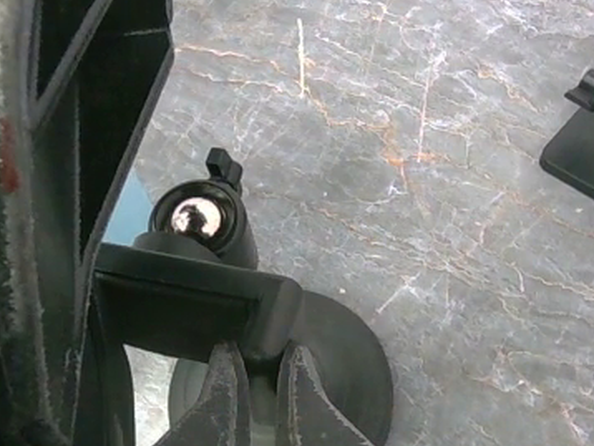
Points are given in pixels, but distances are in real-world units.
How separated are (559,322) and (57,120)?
28.9 centimetres

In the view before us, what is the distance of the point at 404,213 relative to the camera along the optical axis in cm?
36.7

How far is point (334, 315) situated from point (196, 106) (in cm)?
17.8

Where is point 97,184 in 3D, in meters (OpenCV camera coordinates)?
(-0.033, -0.006, 0.106)

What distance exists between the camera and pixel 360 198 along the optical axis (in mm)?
376

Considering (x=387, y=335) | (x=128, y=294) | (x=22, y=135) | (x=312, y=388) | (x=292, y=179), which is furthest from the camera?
(x=292, y=179)

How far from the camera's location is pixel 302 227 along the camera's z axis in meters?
0.37

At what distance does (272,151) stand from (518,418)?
206 millimetres

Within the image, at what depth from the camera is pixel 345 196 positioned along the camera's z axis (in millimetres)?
378

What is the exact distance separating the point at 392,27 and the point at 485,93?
8.2 cm

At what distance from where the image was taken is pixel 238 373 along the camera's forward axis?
0.12 meters

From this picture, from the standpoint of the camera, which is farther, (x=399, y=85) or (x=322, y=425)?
(x=399, y=85)

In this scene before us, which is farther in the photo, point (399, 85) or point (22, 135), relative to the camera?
point (399, 85)

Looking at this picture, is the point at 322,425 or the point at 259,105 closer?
the point at 322,425

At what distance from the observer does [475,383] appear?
1.029ft

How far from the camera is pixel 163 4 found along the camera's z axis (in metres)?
0.12

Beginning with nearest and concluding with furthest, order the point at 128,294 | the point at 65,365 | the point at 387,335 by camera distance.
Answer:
the point at 65,365, the point at 128,294, the point at 387,335

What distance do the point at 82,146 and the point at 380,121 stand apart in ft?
1.02

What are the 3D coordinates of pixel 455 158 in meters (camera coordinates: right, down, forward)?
(0.091, -0.037, 0.381)

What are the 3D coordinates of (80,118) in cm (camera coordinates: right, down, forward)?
(-3.6, -1.7, 10.9)

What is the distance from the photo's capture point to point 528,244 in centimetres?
34.7

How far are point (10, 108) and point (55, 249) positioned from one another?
0.100ft

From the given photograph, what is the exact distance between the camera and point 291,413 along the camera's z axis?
101mm
